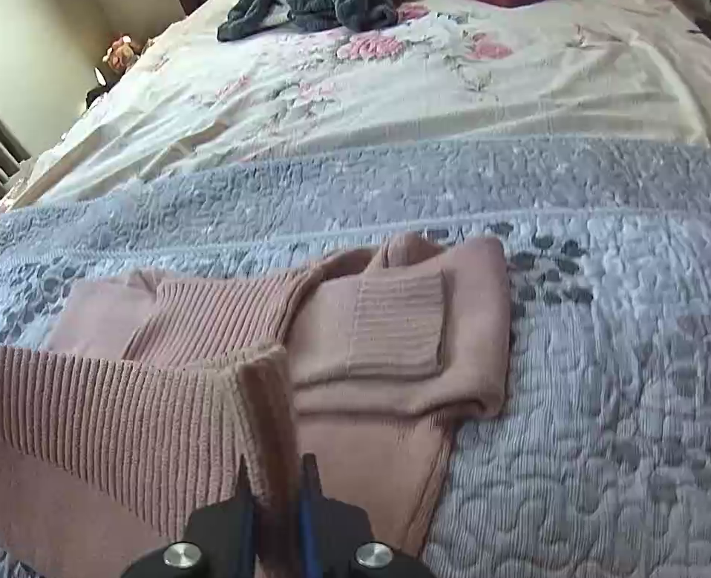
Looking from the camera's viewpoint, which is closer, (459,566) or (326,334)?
(459,566)

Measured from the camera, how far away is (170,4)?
1.597 m

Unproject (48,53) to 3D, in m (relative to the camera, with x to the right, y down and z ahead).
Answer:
(-1.227, -1.085, 1.441)

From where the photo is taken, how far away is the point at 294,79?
82.8cm

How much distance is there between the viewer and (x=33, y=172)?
2.876 ft

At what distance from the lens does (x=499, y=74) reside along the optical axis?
26.09 inches

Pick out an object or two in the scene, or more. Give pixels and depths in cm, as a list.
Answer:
- quilt (646, 391): 26.2 cm

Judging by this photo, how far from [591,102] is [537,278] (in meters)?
0.352

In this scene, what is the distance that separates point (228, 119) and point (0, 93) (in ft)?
3.931

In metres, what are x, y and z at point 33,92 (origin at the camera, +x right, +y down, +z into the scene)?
(-1.214, -0.854, 1.362)

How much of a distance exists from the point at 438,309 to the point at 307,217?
0.245 metres

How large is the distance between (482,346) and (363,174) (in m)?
0.319

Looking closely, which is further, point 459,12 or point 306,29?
point 306,29

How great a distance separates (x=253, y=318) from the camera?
39.2cm

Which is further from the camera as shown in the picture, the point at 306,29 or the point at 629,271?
the point at 306,29

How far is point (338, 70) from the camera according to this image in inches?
32.11

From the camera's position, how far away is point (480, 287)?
0.343m

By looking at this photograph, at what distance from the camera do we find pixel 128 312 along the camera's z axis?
1.510 ft
